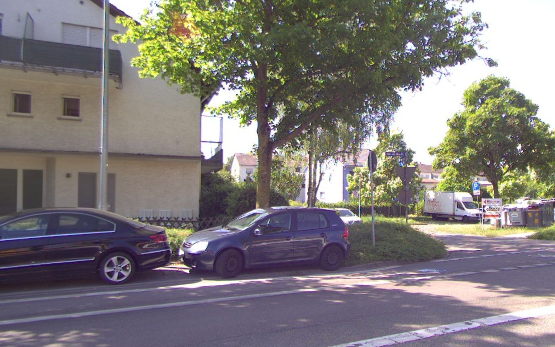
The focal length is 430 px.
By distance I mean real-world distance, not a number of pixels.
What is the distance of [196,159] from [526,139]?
73.0 ft

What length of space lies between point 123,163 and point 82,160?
1.43 metres

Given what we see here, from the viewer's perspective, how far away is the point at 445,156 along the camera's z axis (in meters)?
26.0

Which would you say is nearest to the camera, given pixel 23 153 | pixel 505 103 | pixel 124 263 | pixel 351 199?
pixel 124 263

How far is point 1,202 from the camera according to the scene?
55.7 ft

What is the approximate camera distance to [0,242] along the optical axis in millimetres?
7985

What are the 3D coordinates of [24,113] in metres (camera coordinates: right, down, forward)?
(-9.33, -2.11, 17.23)

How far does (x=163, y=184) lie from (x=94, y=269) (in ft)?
33.3

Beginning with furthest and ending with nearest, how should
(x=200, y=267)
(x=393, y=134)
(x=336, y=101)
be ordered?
(x=393, y=134)
(x=336, y=101)
(x=200, y=267)

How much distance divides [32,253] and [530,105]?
30.0 m

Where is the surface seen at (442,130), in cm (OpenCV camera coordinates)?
(1186, -296, 2986)

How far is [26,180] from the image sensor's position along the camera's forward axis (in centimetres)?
1714

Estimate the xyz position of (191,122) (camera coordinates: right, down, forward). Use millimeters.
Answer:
(-3604, -2077, 18954)

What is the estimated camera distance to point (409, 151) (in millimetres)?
44168

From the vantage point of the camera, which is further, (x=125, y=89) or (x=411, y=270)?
(x=125, y=89)

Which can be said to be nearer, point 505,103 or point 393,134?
point 505,103

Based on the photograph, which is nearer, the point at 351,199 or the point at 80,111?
the point at 80,111

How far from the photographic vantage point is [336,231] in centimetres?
1046

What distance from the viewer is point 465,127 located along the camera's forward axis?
2551 centimetres

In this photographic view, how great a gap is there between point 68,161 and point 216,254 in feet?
35.5

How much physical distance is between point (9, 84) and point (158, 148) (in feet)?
18.2

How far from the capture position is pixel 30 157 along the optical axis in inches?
678

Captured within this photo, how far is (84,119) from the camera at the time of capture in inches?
700
